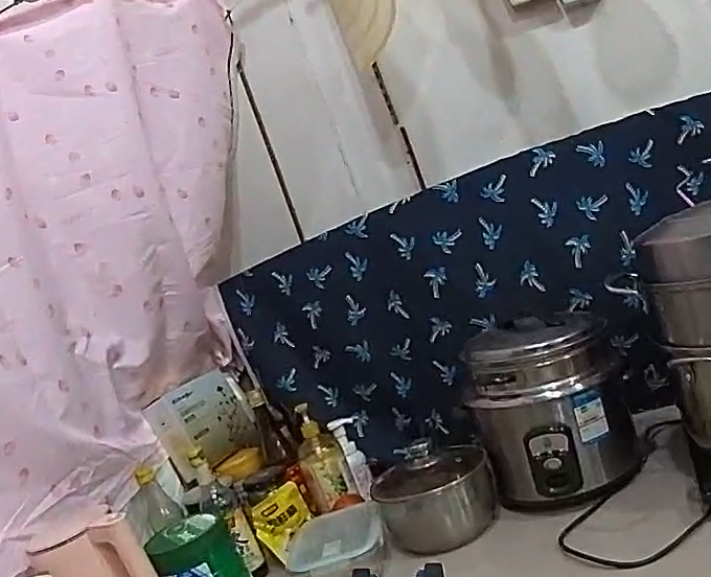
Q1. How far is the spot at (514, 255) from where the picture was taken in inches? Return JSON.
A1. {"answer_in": 44.1}

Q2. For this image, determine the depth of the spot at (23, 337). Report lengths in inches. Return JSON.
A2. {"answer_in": 35.0}

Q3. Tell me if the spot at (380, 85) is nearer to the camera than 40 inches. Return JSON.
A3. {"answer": false}

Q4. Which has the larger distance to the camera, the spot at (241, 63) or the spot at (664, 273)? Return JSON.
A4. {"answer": "spot at (241, 63)"}

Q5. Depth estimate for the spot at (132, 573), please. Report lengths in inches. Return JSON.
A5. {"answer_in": 26.9}

